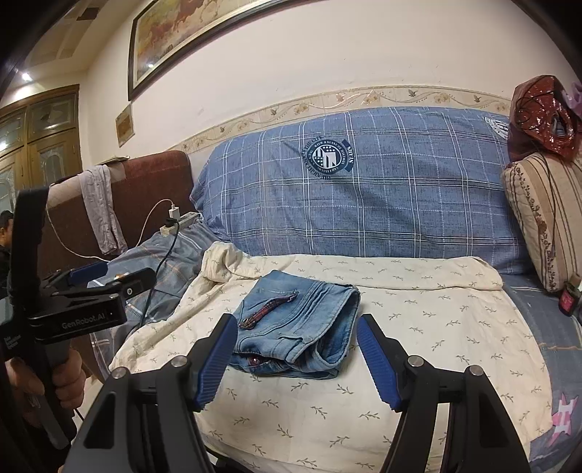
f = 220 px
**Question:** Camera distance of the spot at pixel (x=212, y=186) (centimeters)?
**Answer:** 77.2 cm

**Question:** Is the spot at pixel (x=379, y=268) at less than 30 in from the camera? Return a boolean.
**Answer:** true

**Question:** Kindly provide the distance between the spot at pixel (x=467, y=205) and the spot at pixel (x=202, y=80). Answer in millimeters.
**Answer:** 1354 mm

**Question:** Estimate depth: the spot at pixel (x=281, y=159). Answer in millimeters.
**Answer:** 660 mm

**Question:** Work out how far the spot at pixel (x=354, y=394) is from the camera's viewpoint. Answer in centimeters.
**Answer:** 25.7 cm

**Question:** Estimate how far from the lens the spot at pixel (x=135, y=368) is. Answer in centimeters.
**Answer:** 33.3 cm

